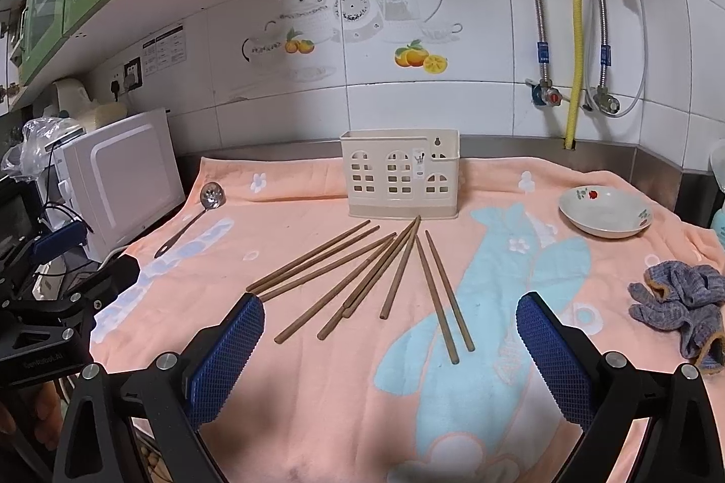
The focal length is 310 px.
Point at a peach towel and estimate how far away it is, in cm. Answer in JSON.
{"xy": [336, 395], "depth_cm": 23.5}
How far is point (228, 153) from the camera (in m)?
0.652
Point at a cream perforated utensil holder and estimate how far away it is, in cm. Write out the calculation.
Pixel: (400, 174)
Endpoints: (344, 174), (458, 174)
Apparent span = 458 - 344 = 114 px
Physical span ≈ 19.1 cm
Depth = focal length × physical span / apparent span = 310 × 19.1 / 114 = 51.9 cm
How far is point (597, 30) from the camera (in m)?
0.448
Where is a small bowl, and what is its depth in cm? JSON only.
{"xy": [605, 211], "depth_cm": 47.7}
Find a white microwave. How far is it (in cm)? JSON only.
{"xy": [120, 172], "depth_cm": 45.2}
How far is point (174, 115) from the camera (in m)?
0.652
